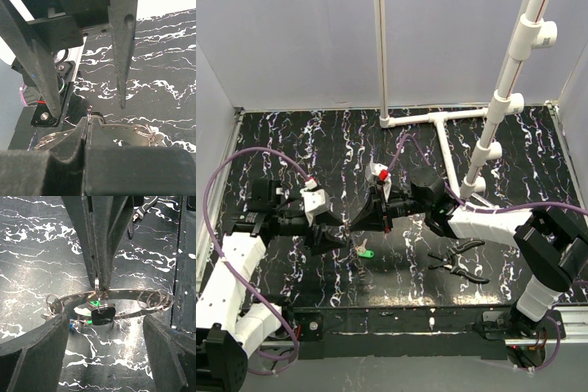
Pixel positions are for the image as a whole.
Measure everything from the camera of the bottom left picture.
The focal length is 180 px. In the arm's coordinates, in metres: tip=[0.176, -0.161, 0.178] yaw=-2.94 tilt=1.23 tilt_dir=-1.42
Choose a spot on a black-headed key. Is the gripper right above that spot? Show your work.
Black-headed key: pixel (104, 314)
Spot straight below the gripper: (104, 318)
Gap right in the picture: about -0.001 m
Gap up in the picture: about 0.003 m
Picture right, in the arm's axes = (cos(yaw), sin(yaw)) = (cos(-2.94), sin(-2.94)) = (-0.980, -0.200)
Picture up, in the arm's axes = (-sin(yaw), cos(yaw)) = (0.200, -0.980)
Move = gap right * picture right + gap up * picture up = -0.001 * (-0.980, -0.200) + 0.003 * (0.200, -0.980) = (0.002, -0.003) m
Target = tip + move = (0.176, -0.161) + (0.002, -0.003) = (0.178, -0.164) m
Length of the move = sqrt(0.002^2 + (-0.003)^2) = 0.004 m
Lined up (within 0.02 m)? 0.004 < 0.02, so yes
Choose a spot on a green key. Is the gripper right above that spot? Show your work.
Green key: pixel (93, 303)
Spot straight below the gripper: (104, 318)
Gap right in the picture: about -0.011 m
Gap up in the picture: about 0.010 m
Picture right, in the arm's axes = (cos(yaw), sin(yaw)) = (cos(-2.94), sin(-2.94)) = (-0.980, -0.200)
Picture up, in the arm's axes = (-sin(yaw), cos(yaw)) = (0.200, -0.980)
Move = gap right * picture right + gap up * picture up = -0.011 * (-0.980, -0.200) + 0.010 * (0.200, -0.980) = (0.013, -0.008) m
Target = tip + move = (0.176, -0.161) + (0.013, -0.008) = (0.189, -0.169) m
Length of the move = sqrt(0.013^2 + (-0.008)^2) = 0.015 m
Lined up (within 0.02 m)? 0.015 < 0.02, so yes
